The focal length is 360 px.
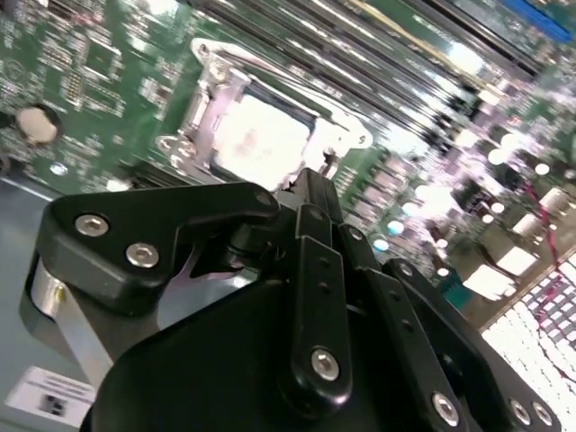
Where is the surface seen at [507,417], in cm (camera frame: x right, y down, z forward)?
(4.8, 4.5, 7.7)

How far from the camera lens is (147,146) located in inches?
8.05

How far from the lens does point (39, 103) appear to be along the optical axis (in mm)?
195

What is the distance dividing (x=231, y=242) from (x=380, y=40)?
12.5 centimetres

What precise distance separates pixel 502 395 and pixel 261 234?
0.07 m

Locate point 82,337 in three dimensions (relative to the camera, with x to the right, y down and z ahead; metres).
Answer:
(-0.040, 0.024, 0.070)

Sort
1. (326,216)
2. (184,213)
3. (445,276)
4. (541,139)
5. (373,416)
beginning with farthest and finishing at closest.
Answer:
(445,276)
(541,139)
(326,216)
(184,213)
(373,416)

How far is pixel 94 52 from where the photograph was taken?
182 mm

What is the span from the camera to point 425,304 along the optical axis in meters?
0.11

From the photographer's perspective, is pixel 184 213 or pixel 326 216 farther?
pixel 326 216

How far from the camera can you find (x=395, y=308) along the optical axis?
9.0 centimetres

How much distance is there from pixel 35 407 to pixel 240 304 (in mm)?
114

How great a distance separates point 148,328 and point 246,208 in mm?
45

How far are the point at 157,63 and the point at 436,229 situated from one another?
0.607 ft

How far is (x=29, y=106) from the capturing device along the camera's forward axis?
0.19 meters

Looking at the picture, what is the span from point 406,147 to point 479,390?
0.449 feet

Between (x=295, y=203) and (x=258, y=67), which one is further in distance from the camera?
(x=258, y=67)

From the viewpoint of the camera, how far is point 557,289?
180 mm

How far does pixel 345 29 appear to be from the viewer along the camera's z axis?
0.17 metres

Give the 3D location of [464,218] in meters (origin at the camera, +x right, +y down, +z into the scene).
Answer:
(0.108, 0.003, 0.216)

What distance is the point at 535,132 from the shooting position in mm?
190

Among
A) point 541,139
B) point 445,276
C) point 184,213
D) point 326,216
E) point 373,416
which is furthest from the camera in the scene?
point 445,276
